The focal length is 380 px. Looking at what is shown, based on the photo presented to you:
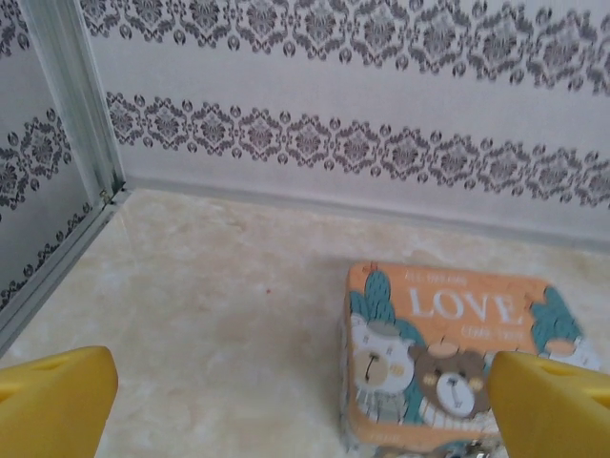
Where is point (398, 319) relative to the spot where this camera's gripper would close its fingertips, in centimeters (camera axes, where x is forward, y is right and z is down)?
(17.9, 7.2, 2.9)

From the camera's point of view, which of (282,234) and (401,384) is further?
(282,234)

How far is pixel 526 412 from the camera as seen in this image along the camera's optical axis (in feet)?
0.262

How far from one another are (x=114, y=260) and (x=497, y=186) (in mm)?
457

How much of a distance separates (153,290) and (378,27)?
345 millimetres

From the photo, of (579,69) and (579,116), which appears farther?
(579,116)

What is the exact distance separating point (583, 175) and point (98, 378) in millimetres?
537

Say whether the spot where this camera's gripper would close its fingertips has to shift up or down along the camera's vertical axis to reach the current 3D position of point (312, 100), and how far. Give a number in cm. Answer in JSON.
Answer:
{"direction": "up", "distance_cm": 18.5}

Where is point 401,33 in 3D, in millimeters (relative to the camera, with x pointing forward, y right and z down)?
(375, 104, -200)

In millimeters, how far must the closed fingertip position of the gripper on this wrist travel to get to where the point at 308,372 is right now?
236

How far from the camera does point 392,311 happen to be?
278 millimetres

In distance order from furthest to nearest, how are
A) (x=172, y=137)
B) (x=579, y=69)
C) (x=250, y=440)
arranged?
(x=172, y=137) → (x=579, y=69) → (x=250, y=440)

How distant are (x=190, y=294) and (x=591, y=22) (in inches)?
18.13

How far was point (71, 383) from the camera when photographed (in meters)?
0.078

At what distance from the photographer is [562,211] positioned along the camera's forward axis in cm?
47.7

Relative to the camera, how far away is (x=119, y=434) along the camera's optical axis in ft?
0.881

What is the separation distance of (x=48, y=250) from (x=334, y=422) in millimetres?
384

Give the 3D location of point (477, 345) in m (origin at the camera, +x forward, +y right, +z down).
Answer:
(0.261, 0.125, 0.080)

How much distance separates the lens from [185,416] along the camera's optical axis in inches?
11.07

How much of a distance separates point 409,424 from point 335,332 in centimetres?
13.4

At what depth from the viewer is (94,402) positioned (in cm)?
8.6

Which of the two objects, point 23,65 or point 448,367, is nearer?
point 448,367

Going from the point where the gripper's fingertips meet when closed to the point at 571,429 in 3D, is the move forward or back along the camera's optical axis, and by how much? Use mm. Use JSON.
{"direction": "back", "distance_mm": 26}

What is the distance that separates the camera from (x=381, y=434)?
22.9 centimetres

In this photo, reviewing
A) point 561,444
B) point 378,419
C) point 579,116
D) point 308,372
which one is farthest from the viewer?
point 579,116

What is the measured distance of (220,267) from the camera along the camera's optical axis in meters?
0.396

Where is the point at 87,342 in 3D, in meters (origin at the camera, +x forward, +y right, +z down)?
(0.321, -0.183, 0.095)
